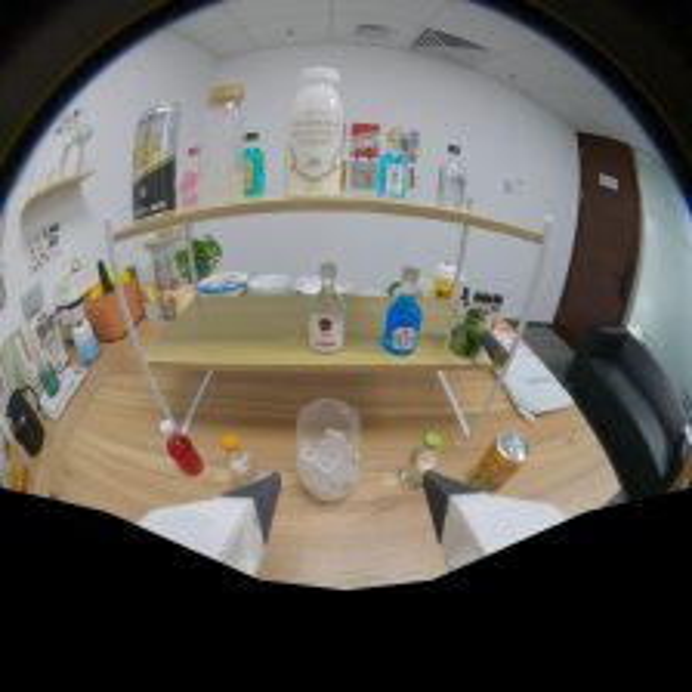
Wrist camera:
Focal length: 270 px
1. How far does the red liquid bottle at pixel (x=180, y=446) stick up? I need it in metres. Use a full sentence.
In this pose, the height of the red liquid bottle at pixel (x=180, y=446) is 0.098 meters.
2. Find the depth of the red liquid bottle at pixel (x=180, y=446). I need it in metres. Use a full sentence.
The range from the camera to the red liquid bottle at pixel (x=180, y=446) is 0.282 meters.
